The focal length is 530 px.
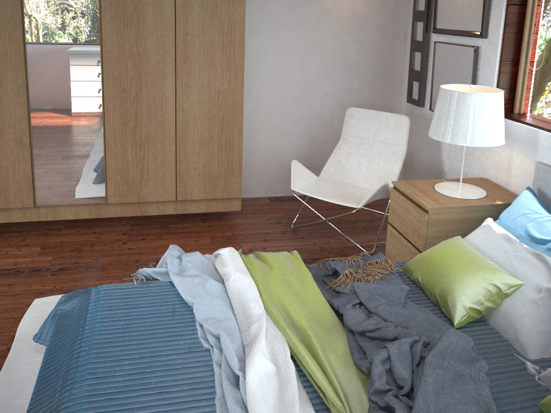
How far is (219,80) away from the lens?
3.32 metres

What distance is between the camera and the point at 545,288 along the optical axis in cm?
208

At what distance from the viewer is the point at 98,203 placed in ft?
11.4

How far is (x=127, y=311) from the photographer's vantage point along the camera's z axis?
2191mm

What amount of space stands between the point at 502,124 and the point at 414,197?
601mm

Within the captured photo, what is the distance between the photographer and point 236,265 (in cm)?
234

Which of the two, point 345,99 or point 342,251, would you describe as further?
point 345,99

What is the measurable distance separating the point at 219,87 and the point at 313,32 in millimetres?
1054

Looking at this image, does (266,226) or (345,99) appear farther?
(345,99)

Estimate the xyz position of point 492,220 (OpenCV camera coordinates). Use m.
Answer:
(1.08, 0.06, 2.68)

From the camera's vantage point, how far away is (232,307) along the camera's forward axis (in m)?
2.19

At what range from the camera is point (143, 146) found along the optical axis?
11.1 ft

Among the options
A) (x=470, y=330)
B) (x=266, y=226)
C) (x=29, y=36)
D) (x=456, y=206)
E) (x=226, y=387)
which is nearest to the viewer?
(x=226, y=387)

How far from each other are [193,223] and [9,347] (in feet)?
5.04

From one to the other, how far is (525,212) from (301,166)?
4.99 ft

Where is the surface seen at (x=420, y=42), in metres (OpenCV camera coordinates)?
(1.09, -1.21, 3.82)

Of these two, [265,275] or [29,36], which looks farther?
[29,36]

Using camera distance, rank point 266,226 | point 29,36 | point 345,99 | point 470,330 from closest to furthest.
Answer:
point 470,330 → point 29,36 → point 266,226 → point 345,99

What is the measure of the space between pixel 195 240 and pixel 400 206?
4.37 feet

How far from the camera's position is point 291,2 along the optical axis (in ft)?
12.5

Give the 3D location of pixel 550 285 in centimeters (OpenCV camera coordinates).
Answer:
(103, 29, 207)

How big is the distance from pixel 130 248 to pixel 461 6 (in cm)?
263

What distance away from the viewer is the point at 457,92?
2719 millimetres
